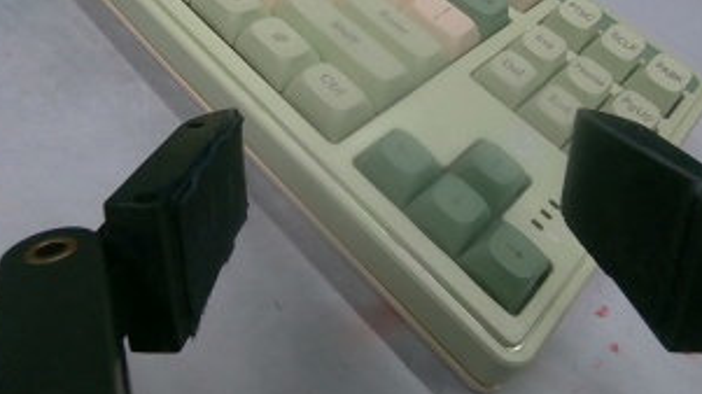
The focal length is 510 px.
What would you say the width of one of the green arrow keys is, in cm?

1.7 centimetres.

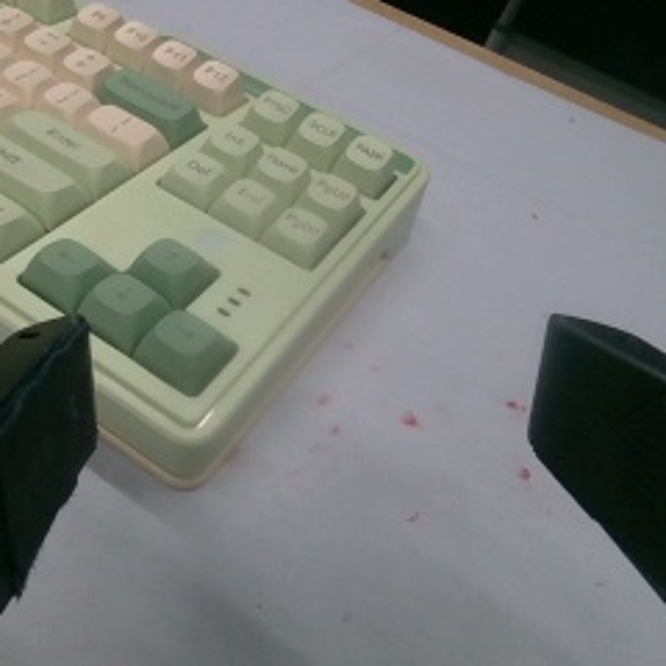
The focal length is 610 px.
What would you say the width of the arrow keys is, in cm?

1.6 centimetres.

